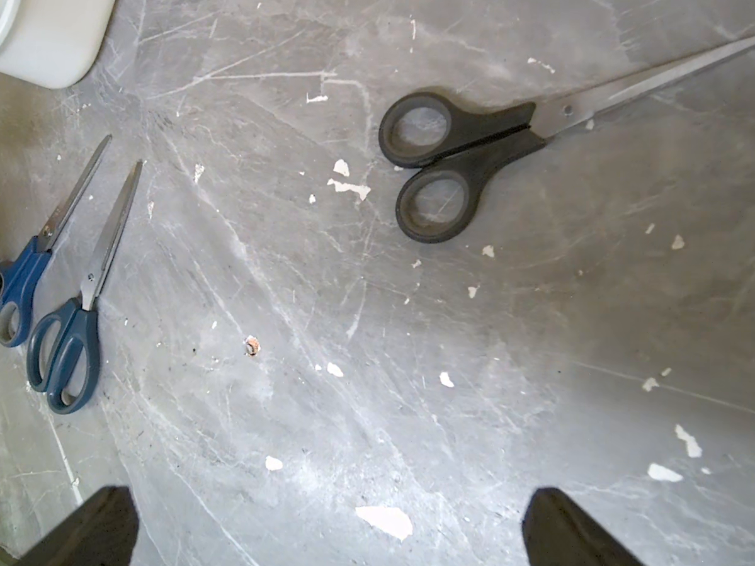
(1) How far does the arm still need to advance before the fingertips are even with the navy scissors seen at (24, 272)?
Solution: about 0.220 meters
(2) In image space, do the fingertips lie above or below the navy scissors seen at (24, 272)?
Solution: below
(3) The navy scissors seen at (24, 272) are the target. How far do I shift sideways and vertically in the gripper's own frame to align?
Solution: left: 0.223 meters, then down: 0.058 meters
